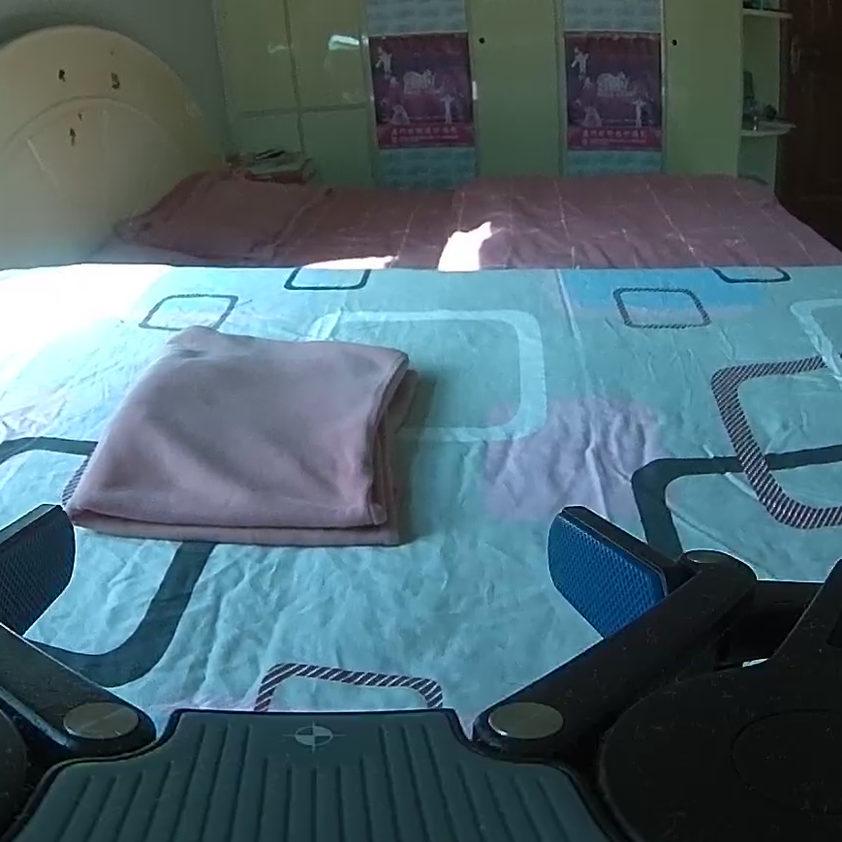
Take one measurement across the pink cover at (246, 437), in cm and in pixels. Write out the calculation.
True span: about 23.0 cm
Endpoints: (108, 426), (389, 450)
Span in pixels = sqrt((389 - 108)^2 + (450 - 426)^2) = 282 px
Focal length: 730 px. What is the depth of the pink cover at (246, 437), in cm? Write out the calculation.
Depth = focal length * true span / span in pixels = 730 * 23.0 / 282 = 59.5 cm
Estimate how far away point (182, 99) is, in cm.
243.7
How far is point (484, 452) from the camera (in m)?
0.58
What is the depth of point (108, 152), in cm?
197.3
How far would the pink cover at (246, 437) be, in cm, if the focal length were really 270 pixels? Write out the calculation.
Depth = focal length * true span / span in pixels = 270 * 23.0 / 282 = 22.0 cm
